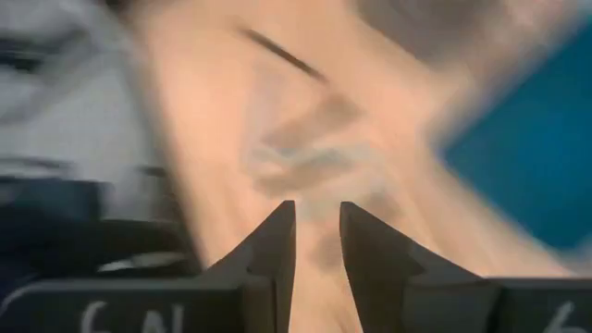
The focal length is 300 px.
In the depth comparison of the surface at (x=320, y=293) and the surface at (x=102, y=152), the closer one is the surface at (x=320, y=293).
The range from the camera to the surface at (x=313, y=237) is 42.4 centimetres.
The segment joining the surface at (x=102, y=152) and the surface at (x=511, y=80) has a length of 64.4 centimetres.
Relative to the camera, the surface at (x=460, y=230) sits at a depth of 37.0 centimetres.
The surface at (x=473, y=92) sits 37.7 centimetres from the camera.
